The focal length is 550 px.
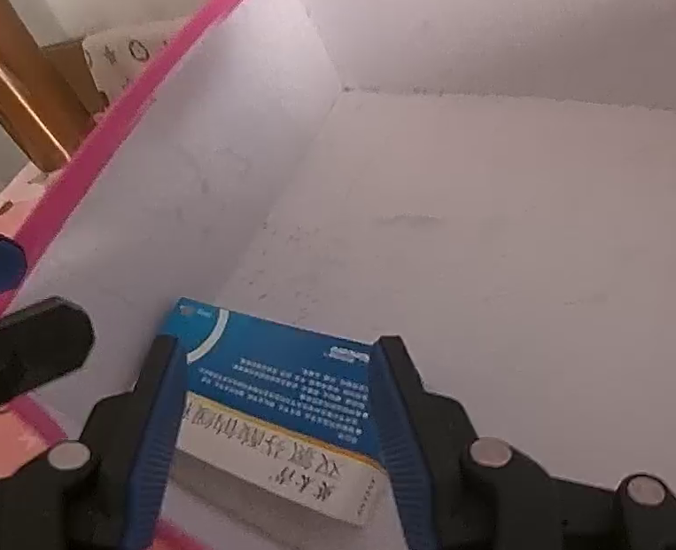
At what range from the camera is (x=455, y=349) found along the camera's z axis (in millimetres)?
206

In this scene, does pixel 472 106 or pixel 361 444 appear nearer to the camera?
pixel 361 444

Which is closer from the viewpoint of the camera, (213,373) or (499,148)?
(213,373)

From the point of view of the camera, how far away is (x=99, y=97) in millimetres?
445

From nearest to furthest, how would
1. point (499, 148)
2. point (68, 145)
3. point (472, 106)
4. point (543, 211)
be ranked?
1. point (543, 211)
2. point (499, 148)
3. point (472, 106)
4. point (68, 145)

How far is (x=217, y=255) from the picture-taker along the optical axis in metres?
0.255

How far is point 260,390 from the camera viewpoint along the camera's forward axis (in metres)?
0.192

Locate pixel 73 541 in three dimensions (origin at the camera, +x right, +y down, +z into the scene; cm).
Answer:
(-3.5, 3.9, 6.4)

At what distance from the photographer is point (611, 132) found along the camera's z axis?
0.230m

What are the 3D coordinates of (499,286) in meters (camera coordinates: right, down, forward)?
(0.065, 0.006, 0.213)

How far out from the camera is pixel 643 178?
211 mm

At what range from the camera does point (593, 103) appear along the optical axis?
0.793 ft

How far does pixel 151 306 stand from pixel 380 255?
0.103 meters

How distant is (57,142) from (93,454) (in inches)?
16.09

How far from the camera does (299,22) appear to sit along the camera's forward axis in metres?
0.269

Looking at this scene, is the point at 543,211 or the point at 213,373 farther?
the point at 543,211

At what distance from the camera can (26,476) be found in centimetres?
6.9

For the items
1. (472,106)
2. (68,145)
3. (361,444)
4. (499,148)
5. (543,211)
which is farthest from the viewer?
(68,145)

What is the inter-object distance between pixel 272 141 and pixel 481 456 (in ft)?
0.731

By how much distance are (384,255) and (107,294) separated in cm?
12.0

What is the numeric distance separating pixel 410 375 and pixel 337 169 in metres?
0.193

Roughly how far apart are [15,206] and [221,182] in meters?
0.252

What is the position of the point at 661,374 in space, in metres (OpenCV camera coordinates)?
(0.115, 0.038, 0.168)
